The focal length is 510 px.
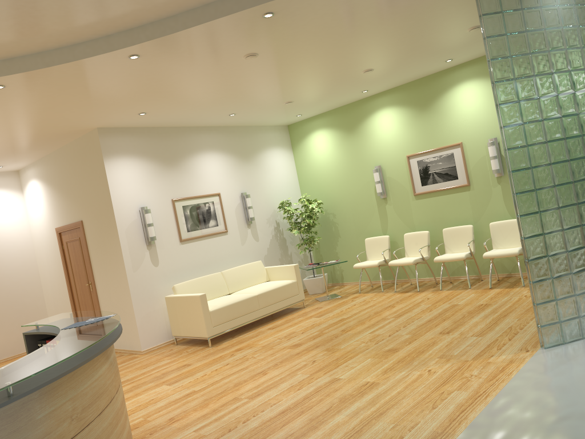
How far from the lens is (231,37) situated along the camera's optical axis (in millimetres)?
4781

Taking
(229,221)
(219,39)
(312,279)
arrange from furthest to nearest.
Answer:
(312,279) > (229,221) > (219,39)

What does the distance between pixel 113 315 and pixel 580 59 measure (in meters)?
4.62

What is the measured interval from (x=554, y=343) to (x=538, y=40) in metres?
2.71

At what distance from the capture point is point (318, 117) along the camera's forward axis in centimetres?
977

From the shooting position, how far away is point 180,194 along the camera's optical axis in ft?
27.0

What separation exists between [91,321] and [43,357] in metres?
0.97

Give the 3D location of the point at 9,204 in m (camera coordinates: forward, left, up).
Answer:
(9.30, 5.19, 0.27)

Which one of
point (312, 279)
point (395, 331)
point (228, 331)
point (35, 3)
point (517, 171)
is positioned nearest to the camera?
point (35, 3)

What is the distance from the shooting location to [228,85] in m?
6.44

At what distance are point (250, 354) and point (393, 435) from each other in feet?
9.89

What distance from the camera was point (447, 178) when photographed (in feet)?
26.9

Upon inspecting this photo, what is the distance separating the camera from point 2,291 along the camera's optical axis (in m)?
9.03

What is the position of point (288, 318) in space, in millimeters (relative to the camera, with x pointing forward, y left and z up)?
(7859, 58, -1538)

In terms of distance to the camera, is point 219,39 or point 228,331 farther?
point 228,331

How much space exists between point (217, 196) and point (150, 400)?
13.8 ft

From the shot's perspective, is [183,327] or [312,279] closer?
[183,327]

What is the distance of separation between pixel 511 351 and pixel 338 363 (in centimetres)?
166

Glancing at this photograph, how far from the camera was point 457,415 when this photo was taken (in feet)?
11.7

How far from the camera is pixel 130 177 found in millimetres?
7596

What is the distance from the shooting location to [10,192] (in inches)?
368

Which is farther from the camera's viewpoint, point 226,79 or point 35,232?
point 35,232

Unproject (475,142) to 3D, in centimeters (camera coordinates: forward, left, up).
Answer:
(782, -283, 119)
